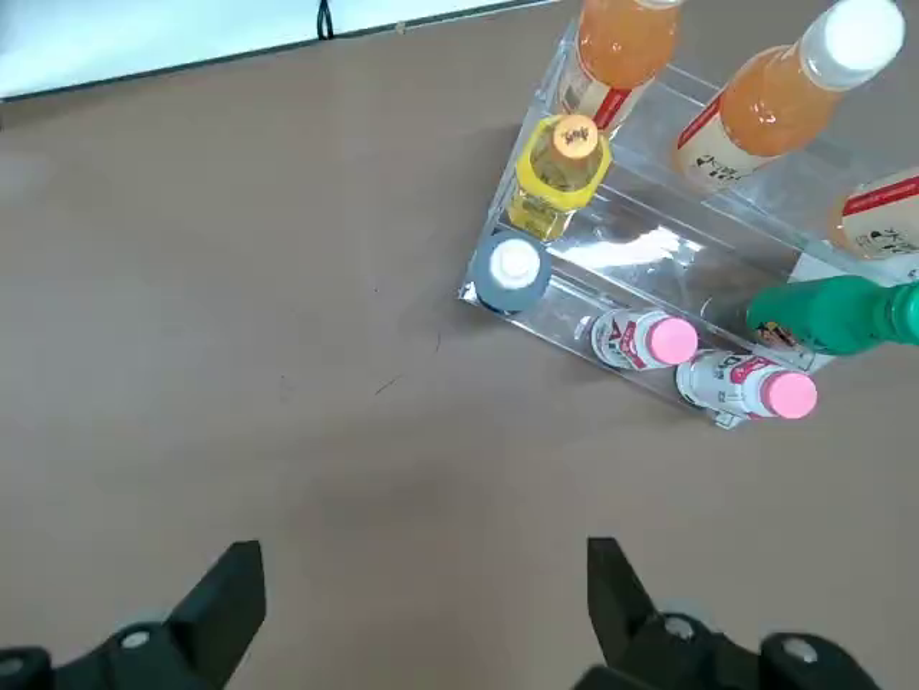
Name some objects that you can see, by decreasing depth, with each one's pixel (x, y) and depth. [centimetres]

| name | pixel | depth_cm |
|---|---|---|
| clear plastic tray | [646, 237] | 59.4 |
| white bottle pink cap | [671, 341] | 45.6 |
| white bottle pink cap | [793, 396] | 45.5 |
| green bottle | [839, 315] | 42.3 |
| yellow bottle | [566, 158] | 35.2 |
| yellow bottle | [781, 98] | 31.2 |

